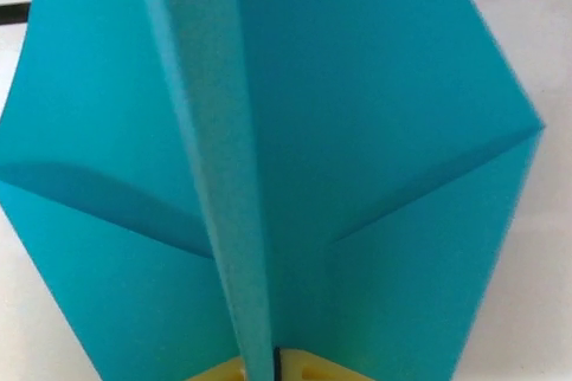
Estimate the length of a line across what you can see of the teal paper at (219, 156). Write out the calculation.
Physical span ~ 9.5 cm
Opposite edges: (6, 105), (507, 226)
Span in the image = sqrt((507 - 6)**2 + (226 - 105)**2) = 515 px
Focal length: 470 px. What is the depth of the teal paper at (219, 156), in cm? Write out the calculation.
Distance = focal length * physical span / span in the image = 470 * 9.5 / 515 = 8.7 cm
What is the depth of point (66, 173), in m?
0.087
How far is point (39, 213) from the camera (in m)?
0.088
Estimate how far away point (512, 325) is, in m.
0.090
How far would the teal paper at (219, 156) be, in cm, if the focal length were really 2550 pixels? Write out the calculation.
Distance = focal length * physical span / span in the image = 2550 * 9.5 / 515 = 47.0 cm
